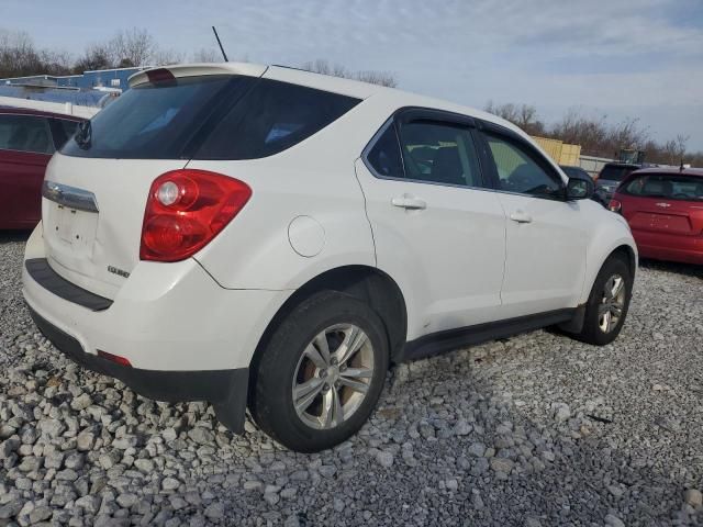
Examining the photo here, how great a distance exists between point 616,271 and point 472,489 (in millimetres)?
2847

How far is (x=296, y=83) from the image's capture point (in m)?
2.84

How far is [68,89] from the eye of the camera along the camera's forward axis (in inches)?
898

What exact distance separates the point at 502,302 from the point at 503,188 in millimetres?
711

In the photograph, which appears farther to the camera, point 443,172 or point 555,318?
point 555,318

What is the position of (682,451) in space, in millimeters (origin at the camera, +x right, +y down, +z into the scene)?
(1783, 1014, 3271)

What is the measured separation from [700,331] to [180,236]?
5241mm

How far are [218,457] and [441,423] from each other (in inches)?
48.1

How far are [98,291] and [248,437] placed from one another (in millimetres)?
1031

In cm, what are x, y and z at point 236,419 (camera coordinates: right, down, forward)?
(-48, 66, 255)

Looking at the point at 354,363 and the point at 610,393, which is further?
the point at 610,393

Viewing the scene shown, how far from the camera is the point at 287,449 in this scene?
292 centimetres

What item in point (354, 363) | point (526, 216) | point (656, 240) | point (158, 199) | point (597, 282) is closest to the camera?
point (158, 199)

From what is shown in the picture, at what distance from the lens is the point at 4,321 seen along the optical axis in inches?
171

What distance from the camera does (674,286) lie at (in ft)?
25.9

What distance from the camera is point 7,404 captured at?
308cm

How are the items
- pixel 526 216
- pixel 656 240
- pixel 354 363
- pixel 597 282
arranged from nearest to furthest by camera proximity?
pixel 354 363 < pixel 526 216 < pixel 597 282 < pixel 656 240

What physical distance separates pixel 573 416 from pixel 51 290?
2911 mm

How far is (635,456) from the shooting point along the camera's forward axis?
3180mm

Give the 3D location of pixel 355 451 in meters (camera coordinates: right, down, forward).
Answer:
(0.02, 0.92, 2.97)

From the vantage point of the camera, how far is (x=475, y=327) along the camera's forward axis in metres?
3.64

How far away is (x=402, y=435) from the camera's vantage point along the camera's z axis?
3.17m
